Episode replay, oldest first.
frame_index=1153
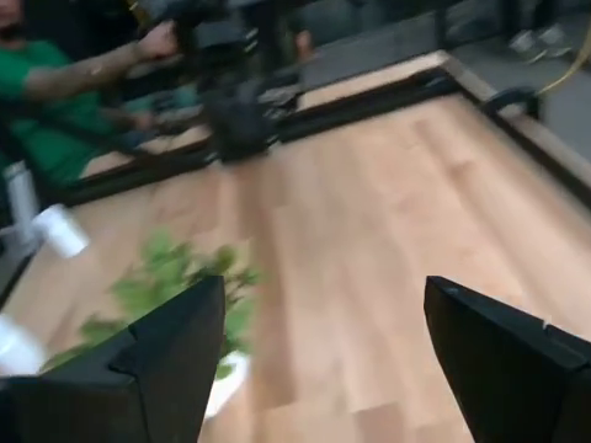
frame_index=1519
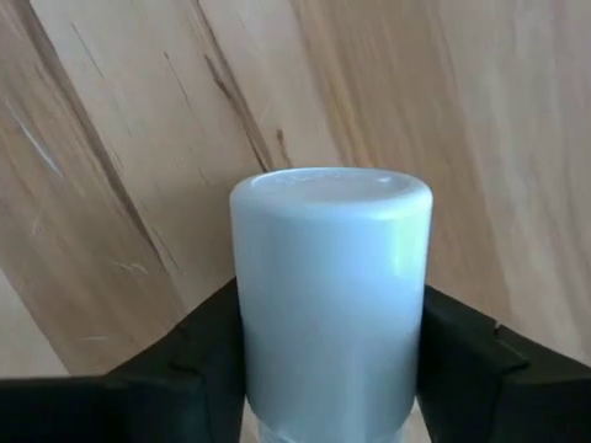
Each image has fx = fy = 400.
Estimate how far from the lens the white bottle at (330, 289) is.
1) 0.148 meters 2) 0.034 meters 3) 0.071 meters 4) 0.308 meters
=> 3) 0.071 meters
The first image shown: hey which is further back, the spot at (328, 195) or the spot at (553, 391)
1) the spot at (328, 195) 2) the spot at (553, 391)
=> 1) the spot at (328, 195)
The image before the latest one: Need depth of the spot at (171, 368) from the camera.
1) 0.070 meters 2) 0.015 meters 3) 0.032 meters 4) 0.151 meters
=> 1) 0.070 meters
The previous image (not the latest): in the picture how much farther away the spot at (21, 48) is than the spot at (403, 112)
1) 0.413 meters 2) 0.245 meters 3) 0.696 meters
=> 3) 0.696 meters
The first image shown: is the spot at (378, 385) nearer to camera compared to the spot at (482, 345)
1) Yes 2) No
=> 2) No
